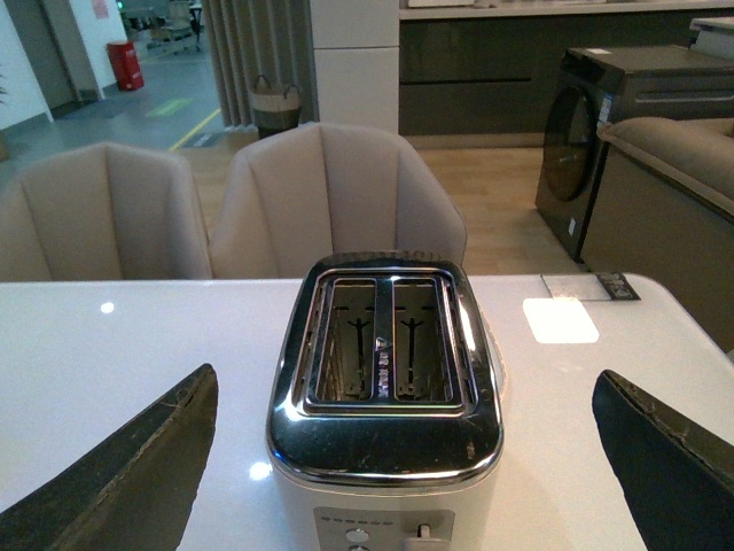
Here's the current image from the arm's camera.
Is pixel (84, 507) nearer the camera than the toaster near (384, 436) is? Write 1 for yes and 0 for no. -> 1
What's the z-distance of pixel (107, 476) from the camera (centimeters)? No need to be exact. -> Along the camera's viewing axis, pixel (107, 476) is 7 cm out.
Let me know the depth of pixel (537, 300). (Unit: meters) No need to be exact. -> Pixel (537, 300) lies at roughly 0.70 m from the camera.
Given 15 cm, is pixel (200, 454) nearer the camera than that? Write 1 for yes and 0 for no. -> 1
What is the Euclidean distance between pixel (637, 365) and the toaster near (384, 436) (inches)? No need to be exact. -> The 3D distance between pixel (637, 365) and the toaster near (384, 436) comes to 18 in.
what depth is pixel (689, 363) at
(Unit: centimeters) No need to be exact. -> Seen from the camera, pixel (689, 363) lies at a depth of 59 cm.
